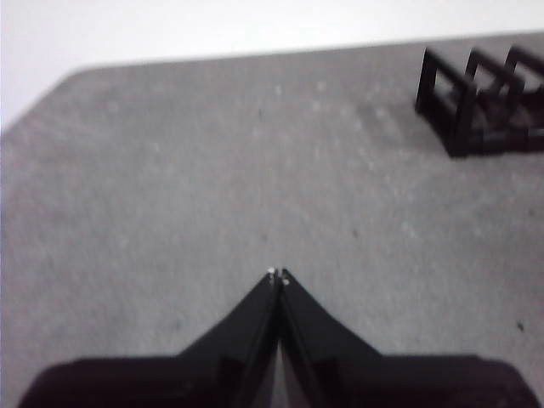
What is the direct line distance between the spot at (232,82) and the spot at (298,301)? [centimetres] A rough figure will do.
54 centimetres

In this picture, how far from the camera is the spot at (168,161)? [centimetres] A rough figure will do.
41 centimetres

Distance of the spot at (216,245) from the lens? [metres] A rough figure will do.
0.31 metres

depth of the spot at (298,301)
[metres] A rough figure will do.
0.11 metres

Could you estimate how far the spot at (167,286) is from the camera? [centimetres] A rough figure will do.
27 centimetres

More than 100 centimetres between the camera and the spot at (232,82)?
no

